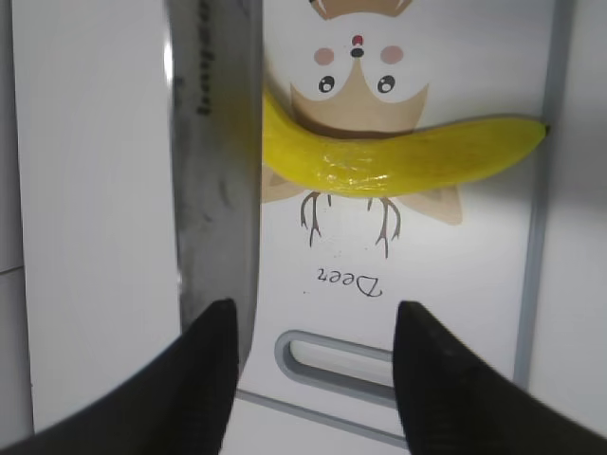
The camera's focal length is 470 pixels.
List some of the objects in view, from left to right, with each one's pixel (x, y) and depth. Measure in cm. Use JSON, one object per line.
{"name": "yellow banana", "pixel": [457, 153], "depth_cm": 24.2}
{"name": "white cutting board", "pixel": [460, 253], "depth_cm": 28.2}

